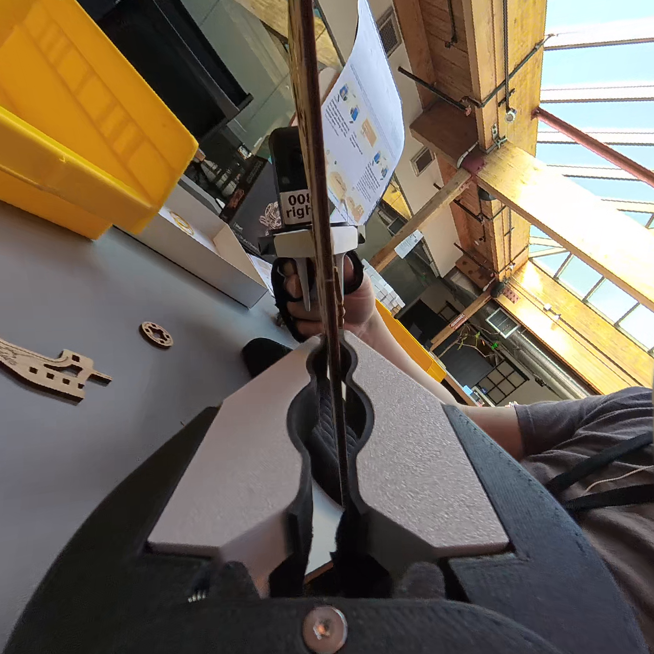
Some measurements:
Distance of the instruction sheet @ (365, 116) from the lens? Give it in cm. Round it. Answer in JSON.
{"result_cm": 84}
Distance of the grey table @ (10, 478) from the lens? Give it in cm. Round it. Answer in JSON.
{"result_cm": 12}
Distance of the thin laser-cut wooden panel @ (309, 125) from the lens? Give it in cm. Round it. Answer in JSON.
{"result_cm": 10}
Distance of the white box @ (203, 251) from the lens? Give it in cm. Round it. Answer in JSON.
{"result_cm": 38}
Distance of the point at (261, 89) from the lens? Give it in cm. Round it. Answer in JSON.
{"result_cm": 449}
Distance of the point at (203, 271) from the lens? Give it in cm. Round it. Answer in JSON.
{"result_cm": 40}
